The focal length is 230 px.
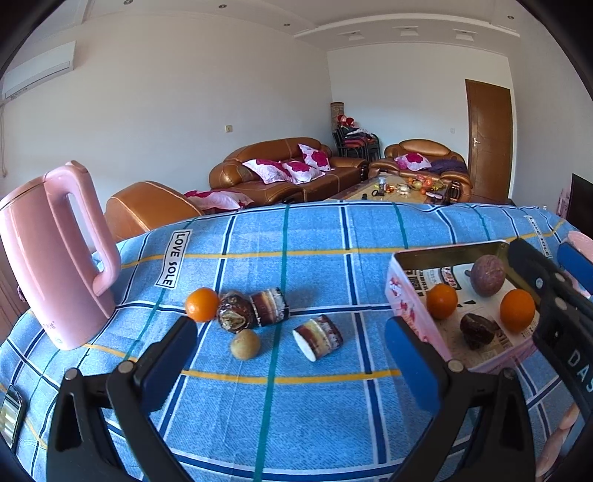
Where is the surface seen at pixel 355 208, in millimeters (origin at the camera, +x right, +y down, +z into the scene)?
(93, -63, 308)

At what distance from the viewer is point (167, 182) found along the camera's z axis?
198.9 centimetres

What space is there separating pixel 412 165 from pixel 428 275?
3.263 metres

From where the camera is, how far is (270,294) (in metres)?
0.214

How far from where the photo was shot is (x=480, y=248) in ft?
0.738

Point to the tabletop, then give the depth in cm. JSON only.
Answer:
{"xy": [315, 237], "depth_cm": 29.2}

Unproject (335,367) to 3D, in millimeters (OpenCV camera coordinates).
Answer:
(38, 94, 168)

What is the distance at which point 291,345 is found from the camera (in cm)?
19.6

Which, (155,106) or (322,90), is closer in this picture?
(155,106)

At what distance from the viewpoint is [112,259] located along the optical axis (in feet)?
0.695

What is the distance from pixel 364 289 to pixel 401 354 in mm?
167

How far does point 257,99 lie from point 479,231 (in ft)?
10.218

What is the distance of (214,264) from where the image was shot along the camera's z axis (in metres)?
0.285

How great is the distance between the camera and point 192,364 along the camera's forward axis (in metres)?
0.179

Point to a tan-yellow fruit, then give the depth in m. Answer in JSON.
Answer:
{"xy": [245, 344], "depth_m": 0.180}

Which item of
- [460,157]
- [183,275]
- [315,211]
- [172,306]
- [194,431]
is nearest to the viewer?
[194,431]

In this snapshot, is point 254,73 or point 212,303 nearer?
point 212,303

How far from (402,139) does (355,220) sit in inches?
163.87

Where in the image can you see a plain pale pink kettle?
(48,260)

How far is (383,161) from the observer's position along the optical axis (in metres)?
3.051
